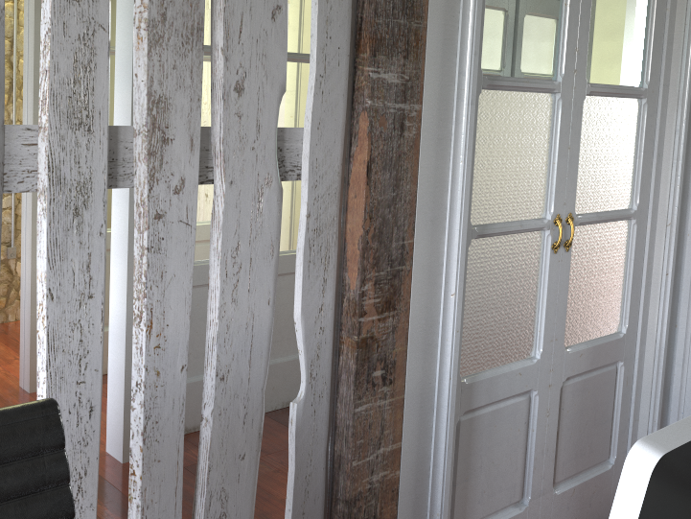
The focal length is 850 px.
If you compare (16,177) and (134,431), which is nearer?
(16,177)

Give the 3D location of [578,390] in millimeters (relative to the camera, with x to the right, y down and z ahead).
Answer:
(767, 429, 2860)

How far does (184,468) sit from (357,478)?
1.43 meters

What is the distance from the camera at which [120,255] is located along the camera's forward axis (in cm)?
325

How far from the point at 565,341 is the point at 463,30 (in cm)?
115

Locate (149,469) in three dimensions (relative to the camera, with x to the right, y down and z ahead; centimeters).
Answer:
(-39, 42, 175)

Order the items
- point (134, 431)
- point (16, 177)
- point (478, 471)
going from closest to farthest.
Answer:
1. point (16, 177)
2. point (134, 431)
3. point (478, 471)

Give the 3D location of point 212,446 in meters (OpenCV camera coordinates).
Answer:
(-0.28, 0.40, 1.85)

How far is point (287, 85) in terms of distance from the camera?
16.3 feet

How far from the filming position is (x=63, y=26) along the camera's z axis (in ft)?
4.76

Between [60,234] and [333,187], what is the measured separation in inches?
25.8

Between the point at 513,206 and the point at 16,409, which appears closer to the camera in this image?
the point at 16,409

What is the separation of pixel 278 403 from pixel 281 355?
8.7 inches

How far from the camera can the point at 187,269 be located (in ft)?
5.65

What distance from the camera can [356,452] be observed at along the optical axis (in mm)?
2096

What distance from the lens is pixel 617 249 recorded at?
9.49ft

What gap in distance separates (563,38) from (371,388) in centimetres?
118

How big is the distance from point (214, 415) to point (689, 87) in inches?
78.9

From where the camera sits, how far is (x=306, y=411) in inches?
79.6

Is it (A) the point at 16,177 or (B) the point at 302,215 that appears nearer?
(A) the point at 16,177

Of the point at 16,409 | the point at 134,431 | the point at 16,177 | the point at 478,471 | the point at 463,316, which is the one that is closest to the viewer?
the point at 16,409

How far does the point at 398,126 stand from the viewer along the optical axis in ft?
6.54

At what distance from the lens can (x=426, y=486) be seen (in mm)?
2304
